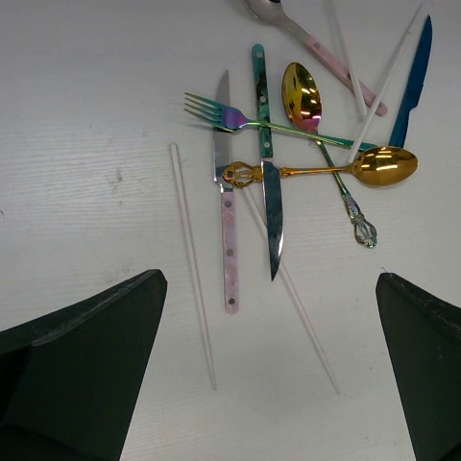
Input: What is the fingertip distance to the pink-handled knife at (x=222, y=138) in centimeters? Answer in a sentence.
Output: Right now, the pink-handled knife at (x=222, y=138) is 24.5cm from the gripper tips.
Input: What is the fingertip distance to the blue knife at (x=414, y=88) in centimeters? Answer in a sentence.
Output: Right now, the blue knife at (x=414, y=88) is 37.0cm from the gripper tips.
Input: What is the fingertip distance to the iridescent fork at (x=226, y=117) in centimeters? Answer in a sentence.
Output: Right now, the iridescent fork at (x=226, y=117) is 25.0cm from the gripper tips.
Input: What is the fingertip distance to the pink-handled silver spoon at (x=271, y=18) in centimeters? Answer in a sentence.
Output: Right now, the pink-handled silver spoon at (x=271, y=18) is 32.6cm from the gripper tips.
